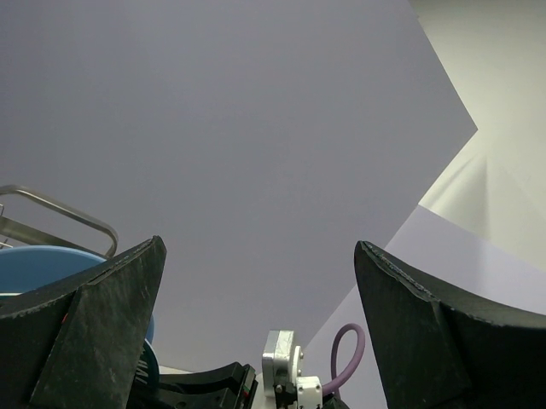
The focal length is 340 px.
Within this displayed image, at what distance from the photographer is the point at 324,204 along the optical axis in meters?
1.00

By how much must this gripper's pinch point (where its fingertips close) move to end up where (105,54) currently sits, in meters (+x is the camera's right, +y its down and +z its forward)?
(-0.309, -0.305, 0.475)

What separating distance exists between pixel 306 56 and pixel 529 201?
2.927 ft

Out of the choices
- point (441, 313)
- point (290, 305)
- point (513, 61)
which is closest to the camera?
point (441, 313)

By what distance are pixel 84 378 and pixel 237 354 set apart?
1112 mm

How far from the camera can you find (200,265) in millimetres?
902

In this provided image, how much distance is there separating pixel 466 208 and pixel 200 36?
107.9cm

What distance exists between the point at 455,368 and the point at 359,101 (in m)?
0.92

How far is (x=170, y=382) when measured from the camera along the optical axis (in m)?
0.30

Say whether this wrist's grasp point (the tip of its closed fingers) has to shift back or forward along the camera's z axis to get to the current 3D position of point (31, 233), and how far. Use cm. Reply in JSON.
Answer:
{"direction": "forward", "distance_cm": 37.3}

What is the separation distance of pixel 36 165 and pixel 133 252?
678 millimetres

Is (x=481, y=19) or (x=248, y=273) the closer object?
(x=248, y=273)

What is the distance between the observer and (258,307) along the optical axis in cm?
105.4

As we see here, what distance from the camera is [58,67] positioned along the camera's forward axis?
604 millimetres

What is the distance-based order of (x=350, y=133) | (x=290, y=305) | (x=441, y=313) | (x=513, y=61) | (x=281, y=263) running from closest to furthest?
(x=441, y=313) → (x=350, y=133) → (x=281, y=263) → (x=290, y=305) → (x=513, y=61)

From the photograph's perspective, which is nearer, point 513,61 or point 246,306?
point 246,306

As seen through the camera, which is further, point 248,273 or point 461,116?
point 461,116

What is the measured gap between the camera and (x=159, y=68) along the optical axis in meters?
0.67

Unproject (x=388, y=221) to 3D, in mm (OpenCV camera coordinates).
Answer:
(406, 50, 1157)

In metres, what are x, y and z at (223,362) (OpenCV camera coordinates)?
(-0.157, 0.512, 1.089)

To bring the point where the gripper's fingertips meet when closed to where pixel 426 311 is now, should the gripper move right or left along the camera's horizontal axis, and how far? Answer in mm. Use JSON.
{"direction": "right", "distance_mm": 43}

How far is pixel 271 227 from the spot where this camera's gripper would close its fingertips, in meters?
0.80

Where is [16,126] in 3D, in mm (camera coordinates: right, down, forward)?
(-475, -150, 615)

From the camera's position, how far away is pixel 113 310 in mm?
103

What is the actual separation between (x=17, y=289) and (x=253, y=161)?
0.62 meters

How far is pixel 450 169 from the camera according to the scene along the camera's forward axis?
133.8 centimetres

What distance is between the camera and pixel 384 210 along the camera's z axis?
3.695 ft
